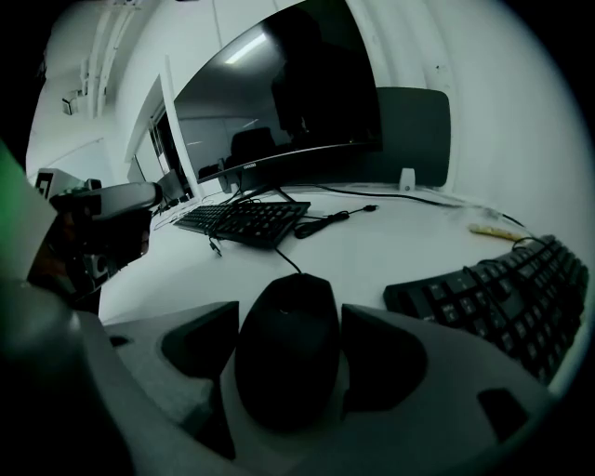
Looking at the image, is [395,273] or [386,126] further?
[386,126]

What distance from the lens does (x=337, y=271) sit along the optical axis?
148 mm

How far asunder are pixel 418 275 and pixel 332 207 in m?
0.197

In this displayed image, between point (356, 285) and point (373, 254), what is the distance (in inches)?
2.06

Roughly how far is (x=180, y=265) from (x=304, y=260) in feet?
0.732

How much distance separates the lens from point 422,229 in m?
0.171

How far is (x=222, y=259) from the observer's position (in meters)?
0.203

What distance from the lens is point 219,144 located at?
1.151 ft

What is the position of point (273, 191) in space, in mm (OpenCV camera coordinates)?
(-64, -153, 452)

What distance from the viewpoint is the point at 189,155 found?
0.429 m

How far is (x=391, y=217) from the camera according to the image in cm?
21.2

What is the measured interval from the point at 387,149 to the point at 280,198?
1.017 feet

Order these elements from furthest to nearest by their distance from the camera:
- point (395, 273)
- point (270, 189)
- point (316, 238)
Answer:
point (270, 189) → point (316, 238) → point (395, 273)

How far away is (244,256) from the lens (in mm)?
201

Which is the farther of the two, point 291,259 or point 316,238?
point 316,238

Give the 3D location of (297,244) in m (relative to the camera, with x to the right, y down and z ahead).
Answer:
(0.007, 0.010, 0.202)

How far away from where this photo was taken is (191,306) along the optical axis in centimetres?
13.9
